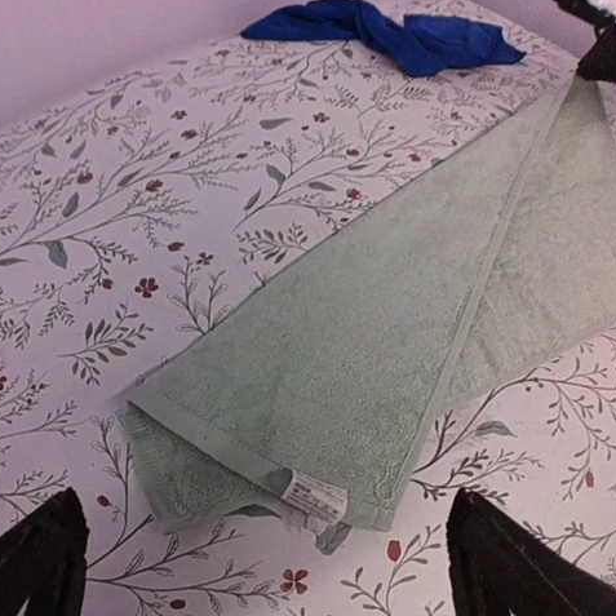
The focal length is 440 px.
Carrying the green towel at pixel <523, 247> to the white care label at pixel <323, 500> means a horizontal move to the left in the frame.
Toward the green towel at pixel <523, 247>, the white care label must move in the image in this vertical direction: up.
